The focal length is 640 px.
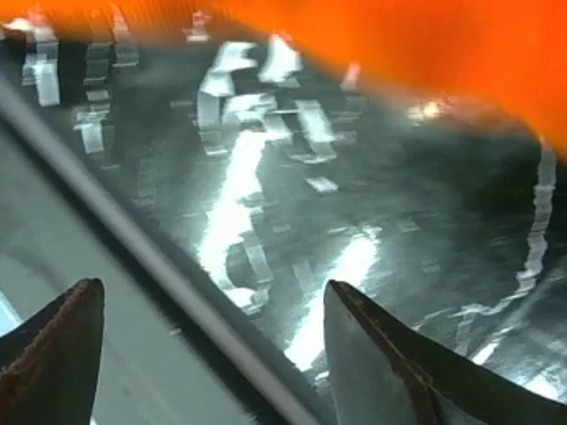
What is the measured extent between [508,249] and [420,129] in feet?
0.110

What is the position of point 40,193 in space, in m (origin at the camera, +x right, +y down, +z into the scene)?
(-0.117, -0.009, 0.298)

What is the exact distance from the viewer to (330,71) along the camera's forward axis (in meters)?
0.165

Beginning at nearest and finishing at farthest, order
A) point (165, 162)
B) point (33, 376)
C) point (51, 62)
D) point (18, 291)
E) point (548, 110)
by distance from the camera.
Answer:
point (33, 376) < point (548, 110) < point (165, 162) < point (51, 62) < point (18, 291)

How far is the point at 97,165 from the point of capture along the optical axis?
26.1 centimetres

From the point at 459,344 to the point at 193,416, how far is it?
140 mm

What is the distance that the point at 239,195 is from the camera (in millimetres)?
205

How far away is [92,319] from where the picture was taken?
0.131m

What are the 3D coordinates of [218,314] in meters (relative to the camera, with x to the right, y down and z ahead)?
(-0.025, 0.038, 0.239)

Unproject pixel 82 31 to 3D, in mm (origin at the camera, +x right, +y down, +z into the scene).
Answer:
(-76, -68, 234)

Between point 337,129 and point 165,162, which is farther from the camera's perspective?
point 165,162

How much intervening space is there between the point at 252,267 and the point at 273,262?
0.036 ft

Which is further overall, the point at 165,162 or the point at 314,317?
the point at 165,162

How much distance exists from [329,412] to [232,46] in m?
0.121

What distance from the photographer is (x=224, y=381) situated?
0.248 meters

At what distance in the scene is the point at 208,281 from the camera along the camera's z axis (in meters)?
0.236

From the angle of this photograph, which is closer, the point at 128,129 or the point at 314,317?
the point at 314,317

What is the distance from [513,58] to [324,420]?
139 mm

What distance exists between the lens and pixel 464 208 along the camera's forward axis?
6.04 inches

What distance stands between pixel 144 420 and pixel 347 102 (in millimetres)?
202

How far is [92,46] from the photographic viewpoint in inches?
9.17

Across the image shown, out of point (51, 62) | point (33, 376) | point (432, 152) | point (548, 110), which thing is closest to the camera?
point (33, 376)

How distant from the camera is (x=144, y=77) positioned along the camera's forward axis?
21.8 cm
